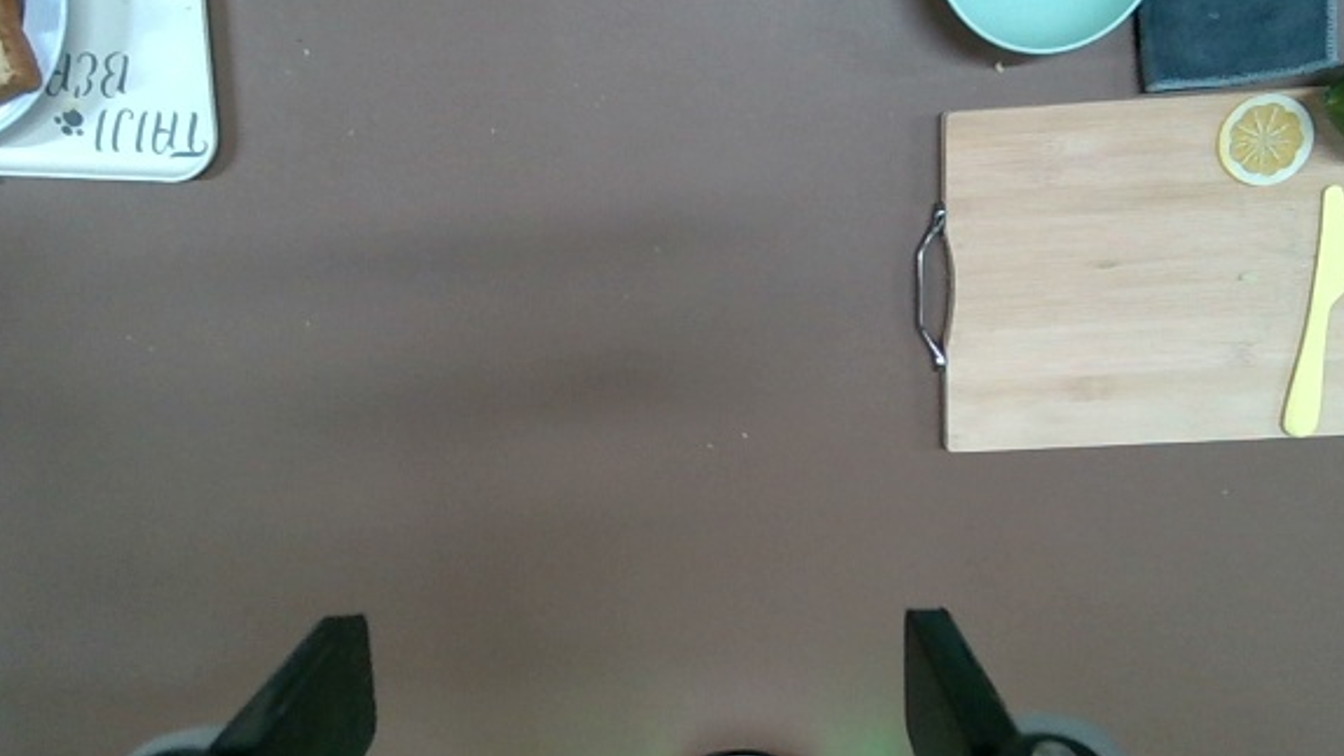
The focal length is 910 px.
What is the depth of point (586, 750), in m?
0.718
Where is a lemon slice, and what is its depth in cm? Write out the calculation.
Pixel: (1265, 141)
Endpoints: (1218, 139), (1312, 139)
Apparent size = 1312 - 1218 = 94 px
Physical size ≈ 5.9 cm
Depth = focal length * physical size / apparent size = 910 * 5.9 / 94 = 57.1 cm
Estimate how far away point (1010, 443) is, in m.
0.633
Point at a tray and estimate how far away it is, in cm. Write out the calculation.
Pixel: (1129, 286)
Endpoints: (1185, 96), (1200, 440)
Apparent size = sqrt((1200 - 1185)^2 + (440 - 96)^2) = 344 px
Physical size ≈ 23.6 cm
Depth = focal length * physical size / apparent size = 910 * 23.6 / 344 = 62.4 cm
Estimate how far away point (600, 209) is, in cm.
61.9
